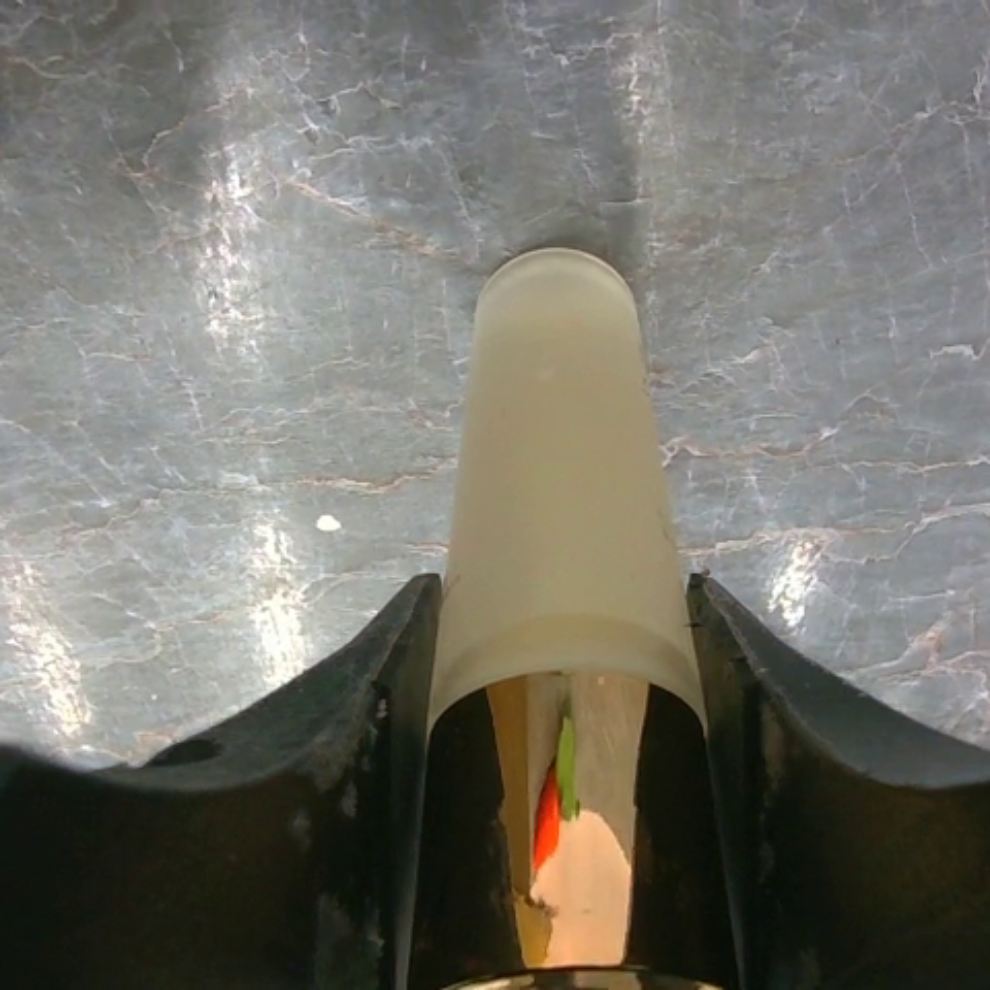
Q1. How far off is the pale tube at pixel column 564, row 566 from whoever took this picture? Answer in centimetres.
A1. About 12.2 cm.

